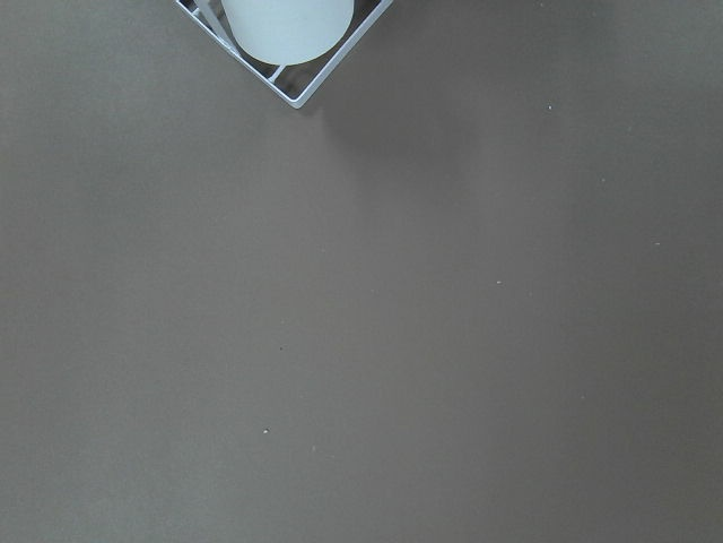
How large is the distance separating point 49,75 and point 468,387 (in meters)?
0.374

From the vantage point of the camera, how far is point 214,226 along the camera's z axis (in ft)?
1.220

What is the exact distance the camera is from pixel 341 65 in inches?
14.62

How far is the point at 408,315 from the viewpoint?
365mm

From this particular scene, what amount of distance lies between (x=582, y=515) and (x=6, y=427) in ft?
1.341

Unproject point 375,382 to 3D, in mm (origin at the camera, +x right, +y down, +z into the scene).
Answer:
(9, 75, 365)

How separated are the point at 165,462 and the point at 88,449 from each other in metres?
0.056

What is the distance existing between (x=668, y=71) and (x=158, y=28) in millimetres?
361

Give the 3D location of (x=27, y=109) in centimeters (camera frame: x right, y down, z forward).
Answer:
(-24.3, -12.0, 37.9)

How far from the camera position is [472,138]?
0.367 metres

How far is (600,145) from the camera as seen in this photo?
364 millimetres

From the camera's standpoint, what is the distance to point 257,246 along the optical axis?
370 mm

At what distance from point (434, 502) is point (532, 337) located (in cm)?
13.2

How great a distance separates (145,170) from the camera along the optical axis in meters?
0.375

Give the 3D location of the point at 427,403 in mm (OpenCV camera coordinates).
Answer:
(45, 89, 363)

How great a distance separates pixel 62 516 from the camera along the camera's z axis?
1.214ft

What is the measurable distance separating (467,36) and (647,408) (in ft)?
0.938

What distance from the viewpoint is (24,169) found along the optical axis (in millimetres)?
378
